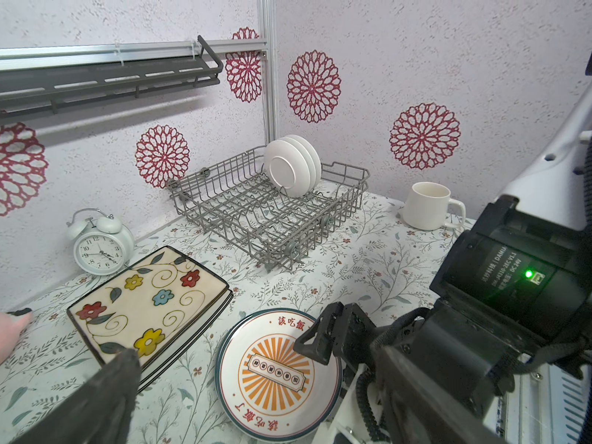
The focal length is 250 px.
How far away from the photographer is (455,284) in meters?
0.224

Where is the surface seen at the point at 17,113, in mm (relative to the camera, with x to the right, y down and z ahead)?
(-458, -169, 346)

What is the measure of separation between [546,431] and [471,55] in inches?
26.43

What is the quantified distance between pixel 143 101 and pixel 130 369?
0.710 m

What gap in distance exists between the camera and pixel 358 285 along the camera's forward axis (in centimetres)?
52.6

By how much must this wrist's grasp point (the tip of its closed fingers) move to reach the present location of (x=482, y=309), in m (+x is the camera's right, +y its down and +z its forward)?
(0.154, 0.012, 0.118)

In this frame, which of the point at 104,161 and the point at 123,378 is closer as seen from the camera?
the point at 123,378

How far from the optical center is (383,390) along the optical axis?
94mm

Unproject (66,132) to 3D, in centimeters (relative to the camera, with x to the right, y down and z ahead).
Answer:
(-50.1, -18.4, 47.4)

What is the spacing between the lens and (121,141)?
0.572 metres

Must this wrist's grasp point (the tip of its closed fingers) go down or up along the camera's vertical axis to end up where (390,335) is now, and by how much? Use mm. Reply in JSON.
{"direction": "down", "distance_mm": 51}

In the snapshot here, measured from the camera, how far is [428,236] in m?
0.658

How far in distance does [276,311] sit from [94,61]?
59.7 cm

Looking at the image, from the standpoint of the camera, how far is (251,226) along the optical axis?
2.226 ft

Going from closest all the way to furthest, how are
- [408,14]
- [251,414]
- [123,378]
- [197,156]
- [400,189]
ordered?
[123,378] → [251,414] → [408,14] → [197,156] → [400,189]

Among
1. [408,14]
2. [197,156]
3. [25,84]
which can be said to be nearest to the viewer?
[25,84]

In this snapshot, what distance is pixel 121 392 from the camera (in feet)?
0.214

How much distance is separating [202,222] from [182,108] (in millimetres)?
320

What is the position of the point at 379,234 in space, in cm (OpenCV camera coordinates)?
(20.5, 3.0, 66.8)

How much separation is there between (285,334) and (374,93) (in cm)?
68.9

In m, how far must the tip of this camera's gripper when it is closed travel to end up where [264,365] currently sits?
0.322

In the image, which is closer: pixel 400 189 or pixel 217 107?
pixel 217 107

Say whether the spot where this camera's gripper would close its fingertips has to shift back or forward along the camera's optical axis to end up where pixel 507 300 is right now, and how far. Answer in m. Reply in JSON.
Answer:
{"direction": "forward", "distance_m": 0.106}

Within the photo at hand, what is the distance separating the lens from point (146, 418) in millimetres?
64

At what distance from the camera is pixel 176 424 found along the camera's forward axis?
31.8cm

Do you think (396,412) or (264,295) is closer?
(396,412)

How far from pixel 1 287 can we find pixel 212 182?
573mm
